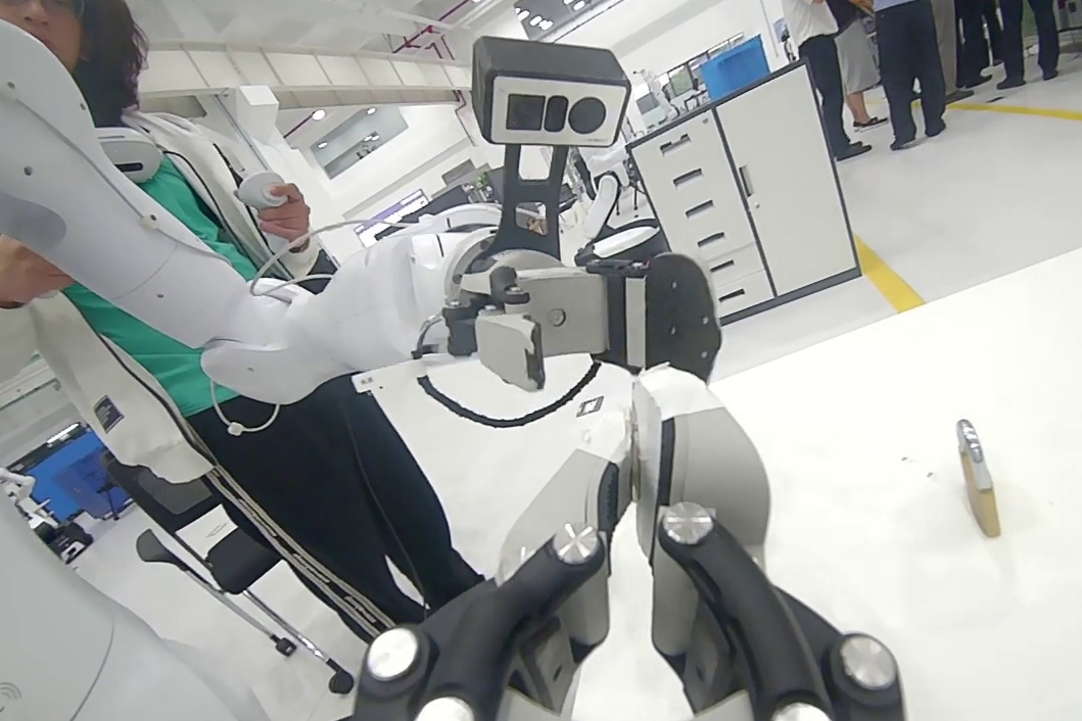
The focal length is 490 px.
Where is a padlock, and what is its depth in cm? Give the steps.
Pixel: (980, 481)
Edges: (966, 420), (990, 537)
Span in pixels = sqrt((990 - 966)^2 + (537 - 420)^2) = 119 px
Actual span ≈ 6.8 cm
Distance from the camera = focal length * actual span / span in pixels = 490 * 6.8 / 119 = 28.0 cm
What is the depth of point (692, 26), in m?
5.303
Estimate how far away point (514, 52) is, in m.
0.206
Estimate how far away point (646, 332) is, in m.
0.234
